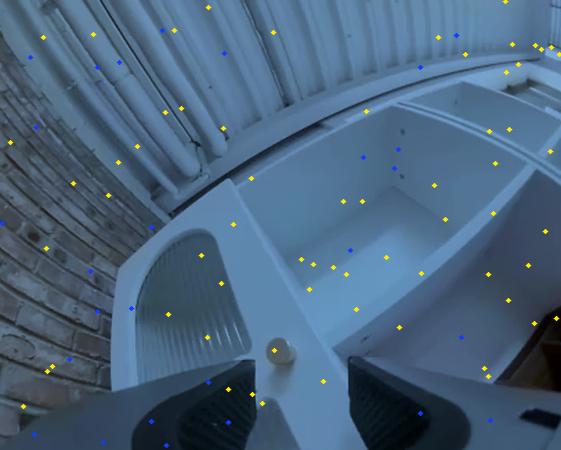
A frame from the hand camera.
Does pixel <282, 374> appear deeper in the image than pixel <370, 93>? No
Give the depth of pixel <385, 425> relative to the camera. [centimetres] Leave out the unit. 5.0
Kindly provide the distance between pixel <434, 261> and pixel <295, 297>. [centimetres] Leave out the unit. 14.2
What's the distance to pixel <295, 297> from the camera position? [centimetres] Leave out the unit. 18.5
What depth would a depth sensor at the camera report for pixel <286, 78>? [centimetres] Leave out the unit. 118.5
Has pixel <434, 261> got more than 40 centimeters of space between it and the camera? No
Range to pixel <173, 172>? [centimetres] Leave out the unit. 92.7
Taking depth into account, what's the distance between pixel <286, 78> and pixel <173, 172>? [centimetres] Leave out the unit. 86.9
